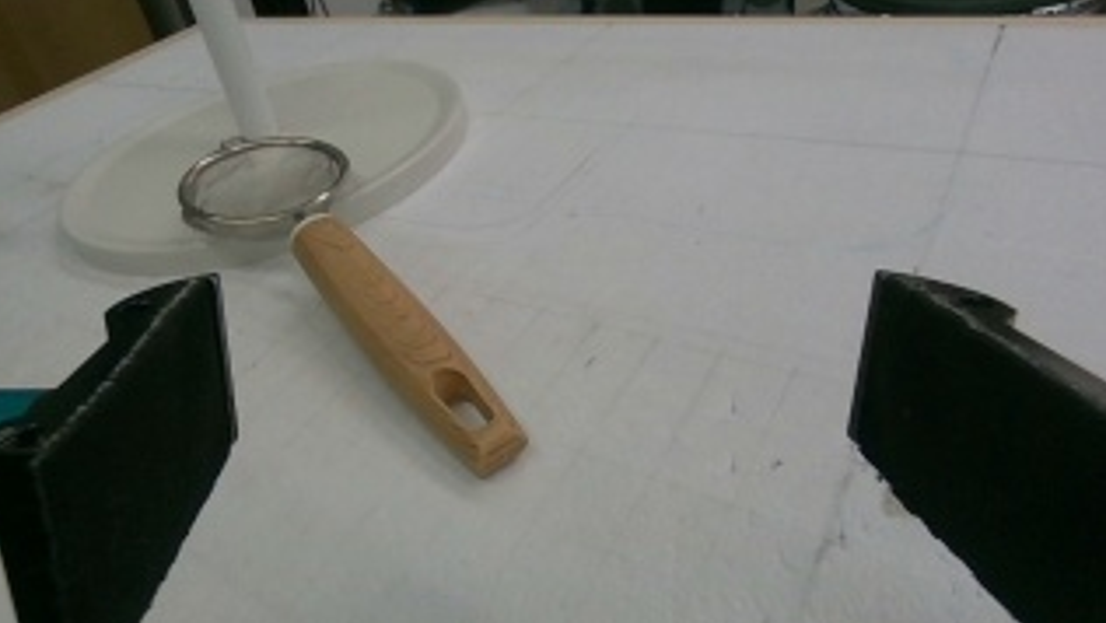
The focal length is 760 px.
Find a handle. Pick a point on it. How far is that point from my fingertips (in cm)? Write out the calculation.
Where the fingertips would meet: pixel (522, 327), depth ≈ 11.2 cm
Handle: pixel (428, 369), depth ≈ 20.4 cm
Ahead = object depth − fingertip depth = 20.4 − 11.2 = 9.2 cm
Right of the fingertips ≈ -1.8 cm
Down from the fingertips ≈ 1.7 cm
Distance = √(ahead² + right² + down²) = √(9.2² + (-1.8)² + 1.7²) = 9.5 cm
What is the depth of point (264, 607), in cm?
17.6
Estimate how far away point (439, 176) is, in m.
0.338
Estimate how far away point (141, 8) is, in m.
2.170
